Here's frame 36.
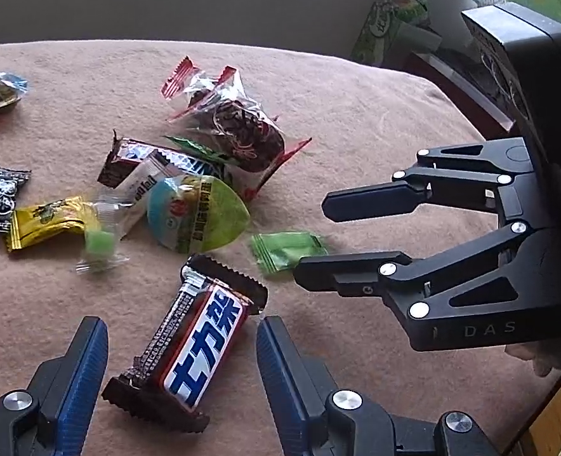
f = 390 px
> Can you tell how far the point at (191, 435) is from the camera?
13.5 cm
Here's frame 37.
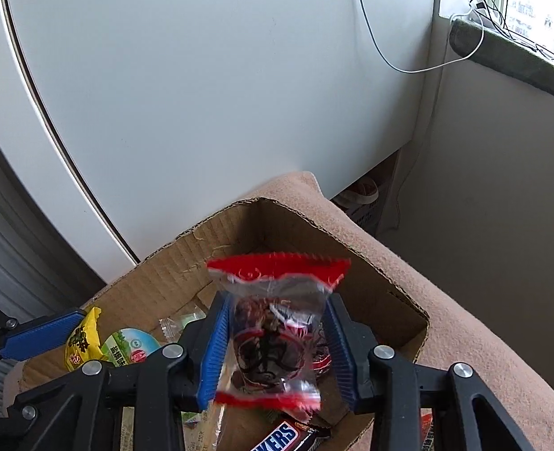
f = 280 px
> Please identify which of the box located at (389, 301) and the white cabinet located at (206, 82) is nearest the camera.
The box
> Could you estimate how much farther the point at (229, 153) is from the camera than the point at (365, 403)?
21.2 cm
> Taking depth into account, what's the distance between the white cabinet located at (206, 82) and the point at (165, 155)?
7.4 cm
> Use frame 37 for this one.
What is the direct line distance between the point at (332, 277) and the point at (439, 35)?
56.1 cm
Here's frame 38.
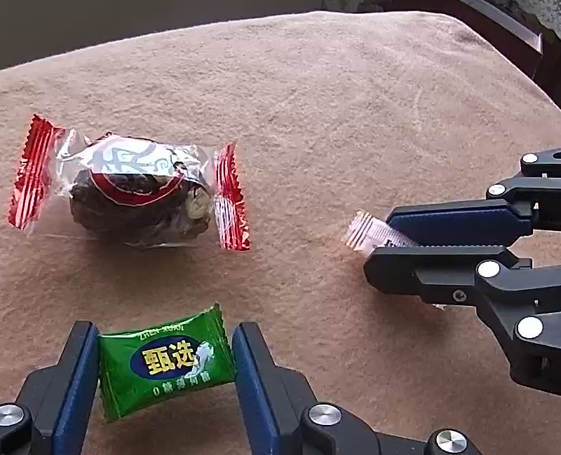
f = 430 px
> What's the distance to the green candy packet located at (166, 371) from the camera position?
11.0 cm
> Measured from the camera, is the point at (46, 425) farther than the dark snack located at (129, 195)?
No
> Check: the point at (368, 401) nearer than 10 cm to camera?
No
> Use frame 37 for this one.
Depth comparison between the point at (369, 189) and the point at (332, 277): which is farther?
The point at (369, 189)
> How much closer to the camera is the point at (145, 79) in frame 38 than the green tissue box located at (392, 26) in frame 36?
67.9 cm
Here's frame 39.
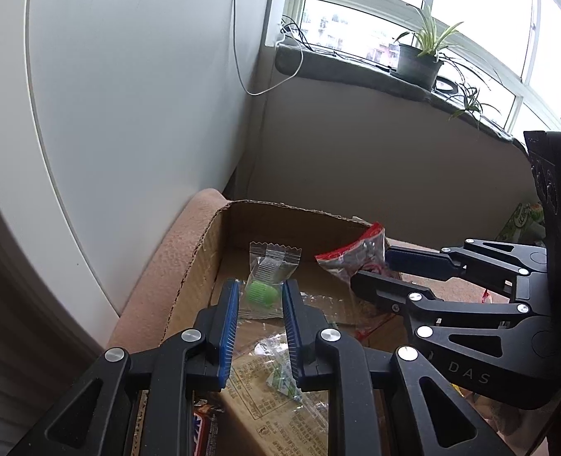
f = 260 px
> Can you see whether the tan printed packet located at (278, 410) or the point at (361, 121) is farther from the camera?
The point at (361, 121)
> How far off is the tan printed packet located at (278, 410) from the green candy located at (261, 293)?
8.3 cm
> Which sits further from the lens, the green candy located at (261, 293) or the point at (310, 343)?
The green candy located at (261, 293)
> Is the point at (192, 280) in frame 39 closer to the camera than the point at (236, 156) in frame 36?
Yes
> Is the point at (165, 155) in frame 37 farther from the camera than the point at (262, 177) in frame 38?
Yes
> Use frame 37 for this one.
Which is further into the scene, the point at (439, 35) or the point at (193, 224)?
The point at (439, 35)
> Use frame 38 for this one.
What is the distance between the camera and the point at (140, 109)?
19.6 cm
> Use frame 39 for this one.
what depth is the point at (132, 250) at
21.5 cm
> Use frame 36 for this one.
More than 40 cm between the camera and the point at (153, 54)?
No
